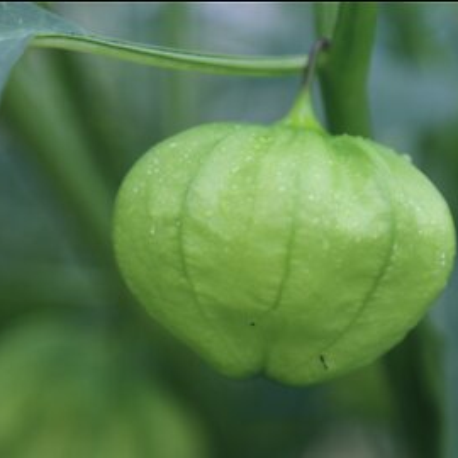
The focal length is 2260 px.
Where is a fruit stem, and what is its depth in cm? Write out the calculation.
Position in the image: (306, 94)
Edge pixels: (301, 128), (318, 39)
Span in pixels = sqrt((318 - 301)**2 + (128 - 39)**2) = 91 px
True span ~ 1.0 cm
Distance = focal length * true span / span in pixels = 2260 * 1.0 / 91 = 24.8 cm
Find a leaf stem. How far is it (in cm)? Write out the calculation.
Position in the image: (170, 55)
Edge pixels: (31, 41), (299, 68)
Span in pixels = sqrt((299 - 31)**2 + (68 - 41)**2) = 269 px
True span ~ 3.1 cm
Distance = focal length * true span / span in pixels = 2260 * 3.1 / 269 = 26.0 cm
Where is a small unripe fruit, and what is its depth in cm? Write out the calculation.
Position in the image: (284, 245)
Edge pixels: (114, 224), (450, 268)
Span in pixels = sqrt((450 - 114)**2 + (268 - 224)**2) = 339 px
True span ~ 3.7 cm
Distance = focal length * true span / span in pixels = 2260 * 3.7 / 339 = 24.7 cm
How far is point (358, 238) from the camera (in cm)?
24.6
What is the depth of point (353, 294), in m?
0.25
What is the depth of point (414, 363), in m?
0.32
